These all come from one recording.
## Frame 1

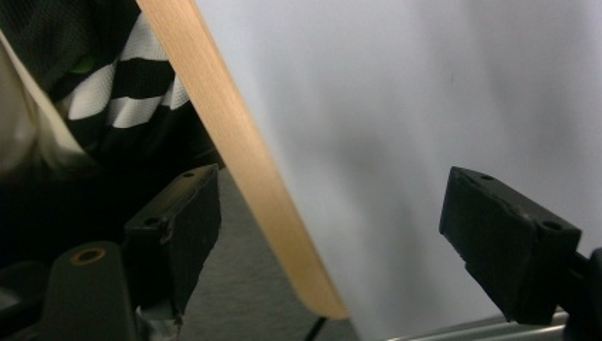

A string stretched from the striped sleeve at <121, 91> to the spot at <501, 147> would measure 247 millimeters.
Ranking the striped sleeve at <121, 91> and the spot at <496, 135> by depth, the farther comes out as the striped sleeve at <121, 91>.
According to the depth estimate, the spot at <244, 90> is 145 millimeters from the camera.
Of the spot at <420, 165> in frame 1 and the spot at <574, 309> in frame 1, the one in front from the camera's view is the spot at <574, 309> in frame 1.
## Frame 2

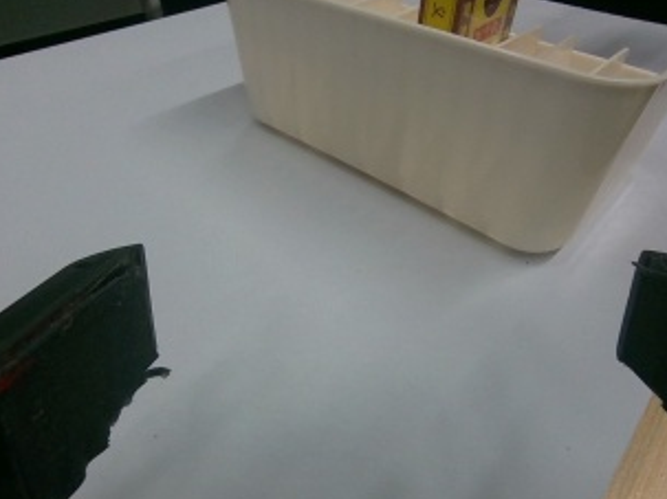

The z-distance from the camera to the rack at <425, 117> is 212 millimeters.
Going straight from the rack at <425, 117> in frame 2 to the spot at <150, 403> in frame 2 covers 161 millimeters.
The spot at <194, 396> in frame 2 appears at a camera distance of 172 millimeters.
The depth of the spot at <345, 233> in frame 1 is 161 millimeters.
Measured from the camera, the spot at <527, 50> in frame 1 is 122 millimeters away.
